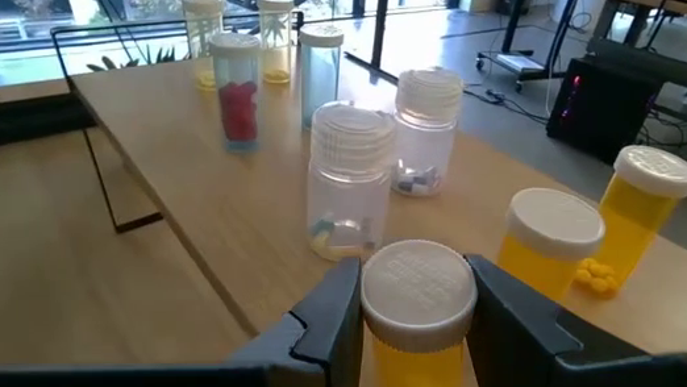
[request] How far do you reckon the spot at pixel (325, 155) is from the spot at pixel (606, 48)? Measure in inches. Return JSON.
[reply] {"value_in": 109.7}
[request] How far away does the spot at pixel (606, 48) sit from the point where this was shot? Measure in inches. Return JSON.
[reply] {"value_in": 92.4}
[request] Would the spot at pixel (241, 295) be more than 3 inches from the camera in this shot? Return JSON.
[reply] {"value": true}
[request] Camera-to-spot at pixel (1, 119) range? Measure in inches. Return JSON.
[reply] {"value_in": 20.6}
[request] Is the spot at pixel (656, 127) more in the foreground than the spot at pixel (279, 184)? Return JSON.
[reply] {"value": false}
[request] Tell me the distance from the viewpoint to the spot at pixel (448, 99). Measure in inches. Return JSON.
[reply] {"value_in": 8.1}
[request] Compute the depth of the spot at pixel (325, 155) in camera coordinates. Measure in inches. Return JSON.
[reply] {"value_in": 6.3}
